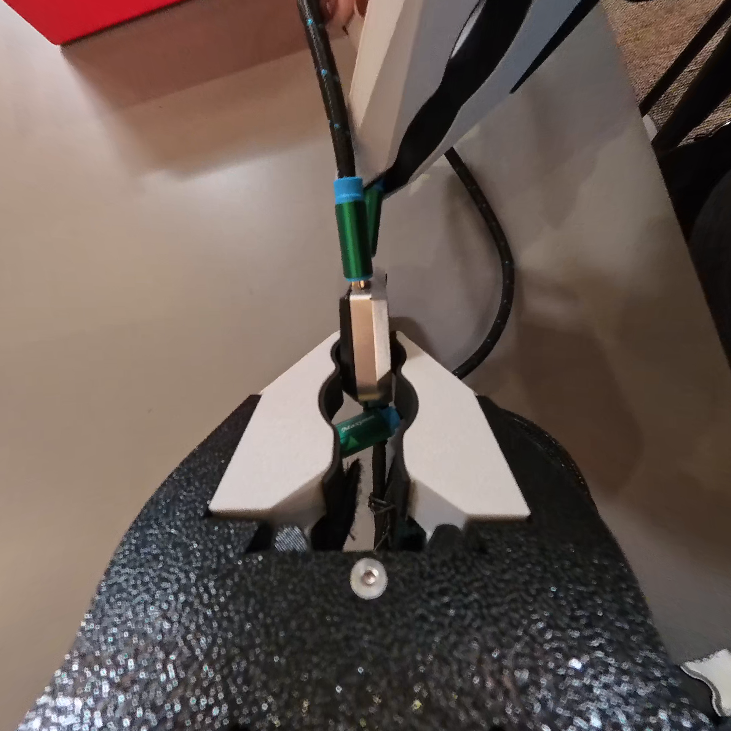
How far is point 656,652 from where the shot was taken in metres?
0.045

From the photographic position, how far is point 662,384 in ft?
0.582

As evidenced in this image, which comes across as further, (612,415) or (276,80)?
(276,80)

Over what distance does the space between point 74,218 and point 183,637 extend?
312mm

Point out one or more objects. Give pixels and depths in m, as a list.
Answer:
- red box [59, 16]: 0.230 m

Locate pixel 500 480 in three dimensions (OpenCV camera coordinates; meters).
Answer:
(0.031, 0.026, 0.070)

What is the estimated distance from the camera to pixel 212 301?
0.706 ft

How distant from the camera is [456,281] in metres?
0.197

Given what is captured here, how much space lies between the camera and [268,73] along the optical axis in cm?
22.6

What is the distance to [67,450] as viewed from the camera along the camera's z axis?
0.711 ft

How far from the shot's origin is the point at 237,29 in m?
0.232

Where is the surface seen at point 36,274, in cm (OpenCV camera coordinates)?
(-25.0, -6.9, 23.3)

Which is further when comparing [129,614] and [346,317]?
[346,317]

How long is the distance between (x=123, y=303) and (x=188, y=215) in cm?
7.9

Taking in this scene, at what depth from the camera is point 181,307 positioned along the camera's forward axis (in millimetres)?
217

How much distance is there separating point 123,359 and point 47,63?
25.9cm

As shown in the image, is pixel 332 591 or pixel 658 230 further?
pixel 658 230

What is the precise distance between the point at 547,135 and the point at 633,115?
52 mm
